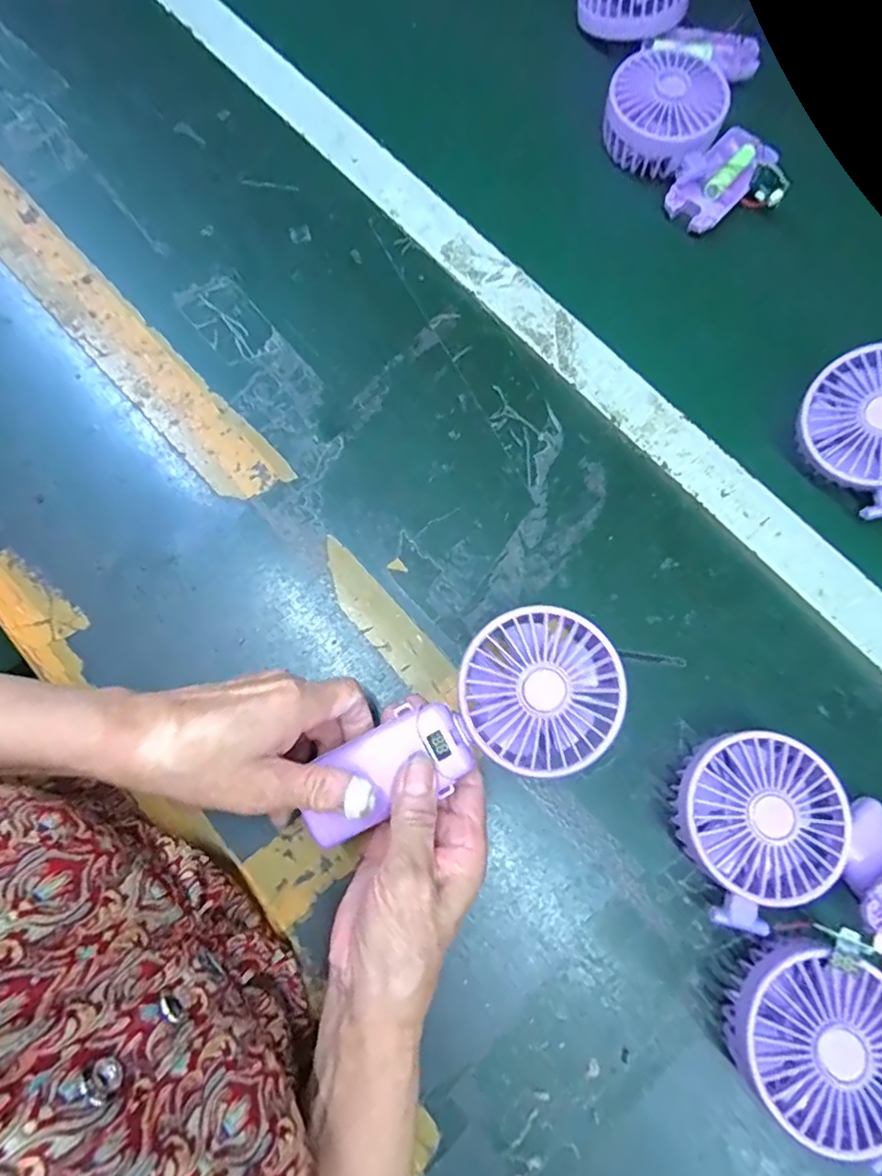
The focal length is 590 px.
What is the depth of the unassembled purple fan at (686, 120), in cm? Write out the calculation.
Endpoints: (632, 52), (728, 214)
Physical size ≈ 14.2 cm
Size in pixels = √((728 − 632)² + (214 − 52)²) = 188 px
Distance from the camera = focal length × physical size / size in pixels = 590 × 14.2 / 188 = 44.6 cm
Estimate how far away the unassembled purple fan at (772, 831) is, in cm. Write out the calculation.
Endpoints: (672, 819), (852, 820)
Physical size ≈ 10.1 cm
Size in pixels = √((852 − 672)² + (820 − 819)²) = 180 px
Distance from the camera = focal length × physical size / size in pixels = 590 × 10.1 / 180 = 33.1 cm
